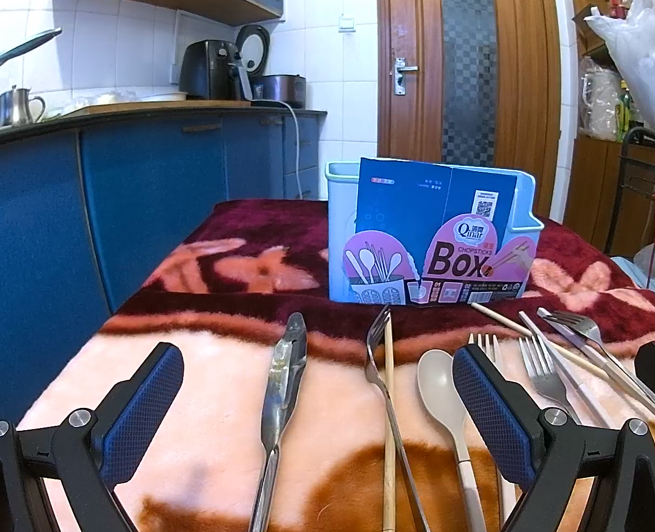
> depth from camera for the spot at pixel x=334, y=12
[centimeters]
~128.2 centimeters.
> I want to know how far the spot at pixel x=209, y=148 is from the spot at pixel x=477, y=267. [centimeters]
~79.8 centimeters.
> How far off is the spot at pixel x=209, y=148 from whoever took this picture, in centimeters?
~83.1 centimeters.
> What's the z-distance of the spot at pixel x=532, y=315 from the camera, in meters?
~0.245 meters.
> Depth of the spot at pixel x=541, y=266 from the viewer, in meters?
~0.335 meters.
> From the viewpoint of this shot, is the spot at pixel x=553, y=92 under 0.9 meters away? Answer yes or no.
No.
